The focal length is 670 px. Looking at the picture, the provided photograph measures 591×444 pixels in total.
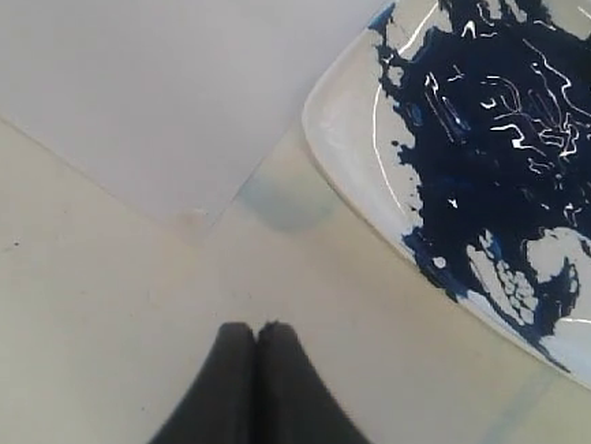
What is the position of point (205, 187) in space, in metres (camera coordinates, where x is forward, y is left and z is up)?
(0.340, 0.046, 0.017)

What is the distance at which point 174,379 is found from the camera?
0.977 ft

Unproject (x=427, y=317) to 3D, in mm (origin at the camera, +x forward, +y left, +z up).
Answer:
(339, -65, -47)

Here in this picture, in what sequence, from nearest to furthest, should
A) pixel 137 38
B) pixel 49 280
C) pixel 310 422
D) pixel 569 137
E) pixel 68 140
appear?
pixel 310 422, pixel 49 280, pixel 68 140, pixel 137 38, pixel 569 137

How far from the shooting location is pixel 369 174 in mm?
357

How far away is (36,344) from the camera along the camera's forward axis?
29.0 cm

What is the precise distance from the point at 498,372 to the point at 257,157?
0.519 ft

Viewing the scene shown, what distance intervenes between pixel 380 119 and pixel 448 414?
0.157 m

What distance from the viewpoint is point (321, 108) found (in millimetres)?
351

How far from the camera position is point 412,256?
0.335m

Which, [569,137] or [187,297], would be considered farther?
[569,137]

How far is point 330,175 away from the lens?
337mm

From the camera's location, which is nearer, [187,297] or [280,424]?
[280,424]

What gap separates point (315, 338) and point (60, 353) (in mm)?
116

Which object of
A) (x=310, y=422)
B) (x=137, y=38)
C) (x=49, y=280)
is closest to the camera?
(x=310, y=422)

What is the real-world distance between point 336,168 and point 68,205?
5.30 inches

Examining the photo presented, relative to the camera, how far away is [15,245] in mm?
307

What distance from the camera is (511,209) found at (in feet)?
1.222

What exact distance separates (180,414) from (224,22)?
0.333 m

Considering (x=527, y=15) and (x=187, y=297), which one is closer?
(x=187, y=297)

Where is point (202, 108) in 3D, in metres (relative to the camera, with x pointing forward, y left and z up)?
(0.358, 0.050, 0.061)

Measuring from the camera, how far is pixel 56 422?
0.278 metres

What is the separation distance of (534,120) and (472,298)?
129mm
